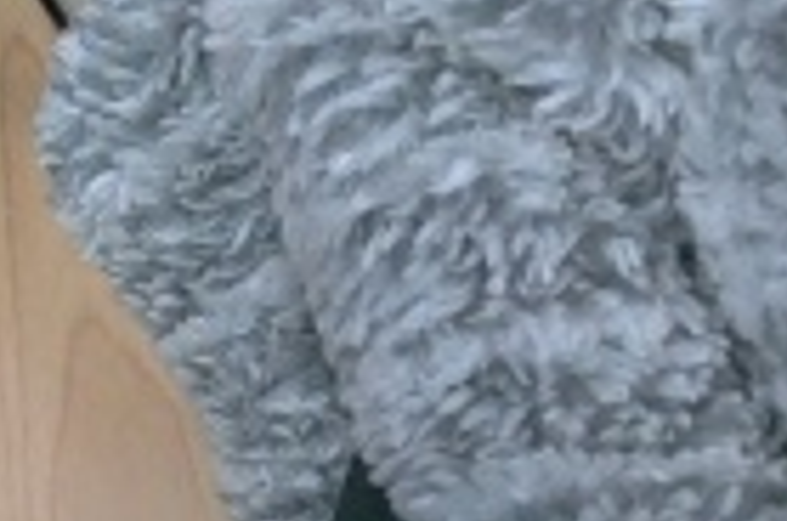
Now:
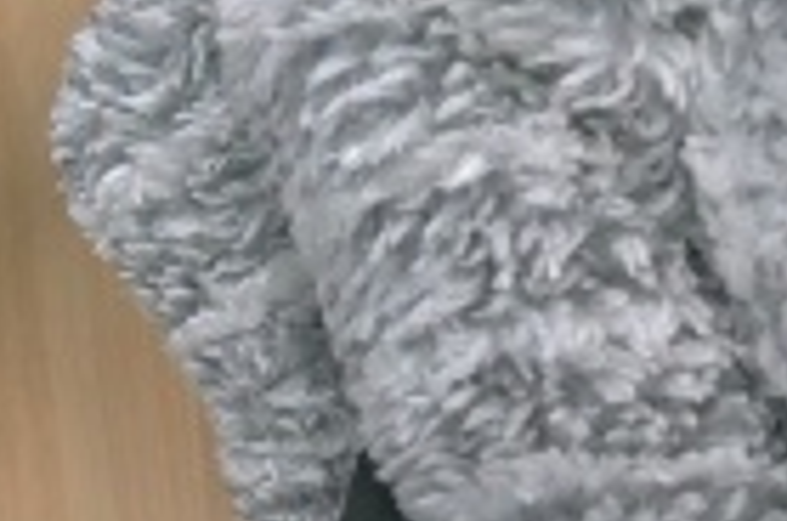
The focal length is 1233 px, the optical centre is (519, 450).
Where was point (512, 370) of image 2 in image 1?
moved
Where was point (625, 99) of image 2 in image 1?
moved
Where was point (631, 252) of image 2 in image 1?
moved
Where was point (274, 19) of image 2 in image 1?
moved
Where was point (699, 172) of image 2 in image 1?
moved
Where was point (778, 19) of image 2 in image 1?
moved
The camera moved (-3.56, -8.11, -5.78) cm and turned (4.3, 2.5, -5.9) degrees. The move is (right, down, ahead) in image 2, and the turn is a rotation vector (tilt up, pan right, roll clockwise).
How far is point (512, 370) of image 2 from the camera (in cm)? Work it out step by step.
In image 1: it moved, so can't triangulate
Estimated depth ≈ 8.3 cm
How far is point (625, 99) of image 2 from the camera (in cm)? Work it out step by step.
In image 1: it moved, so can't triangulate
Estimated depth ≈ 8.4 cm
